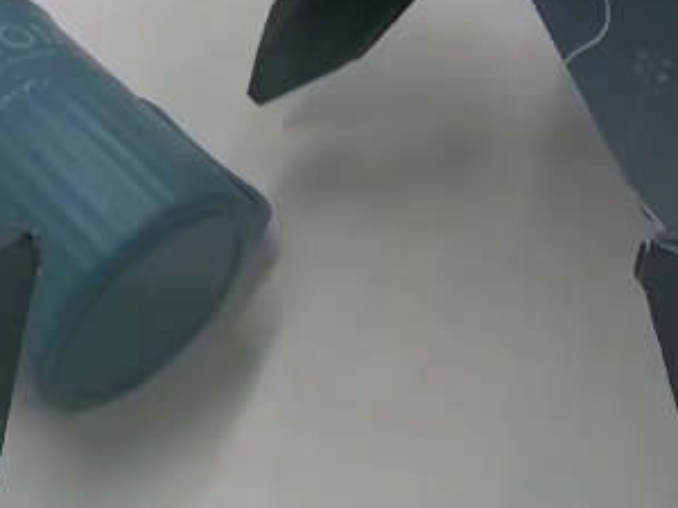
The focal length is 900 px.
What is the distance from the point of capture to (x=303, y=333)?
27.7cm

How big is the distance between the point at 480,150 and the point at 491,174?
0.48 inches

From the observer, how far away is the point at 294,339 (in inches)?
10.83

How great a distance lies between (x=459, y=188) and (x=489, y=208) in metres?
0.01

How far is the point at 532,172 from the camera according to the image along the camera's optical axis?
0.33 metres

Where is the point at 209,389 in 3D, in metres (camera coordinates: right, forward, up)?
(-0.038, 0.262, -0.040)

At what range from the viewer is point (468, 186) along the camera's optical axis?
1.059 ft

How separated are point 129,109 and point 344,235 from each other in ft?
0.29

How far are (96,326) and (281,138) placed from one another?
128mm

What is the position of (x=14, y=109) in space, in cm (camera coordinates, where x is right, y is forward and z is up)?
(-8.7, 23.3, 3.9)

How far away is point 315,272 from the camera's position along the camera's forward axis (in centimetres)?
29.1

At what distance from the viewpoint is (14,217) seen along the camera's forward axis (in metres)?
0.22

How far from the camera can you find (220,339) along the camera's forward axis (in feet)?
0.90

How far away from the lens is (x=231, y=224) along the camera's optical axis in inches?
9.84

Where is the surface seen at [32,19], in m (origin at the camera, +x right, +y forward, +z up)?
(-0.093, 0.262, 0.072)

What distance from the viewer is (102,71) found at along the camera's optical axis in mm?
257
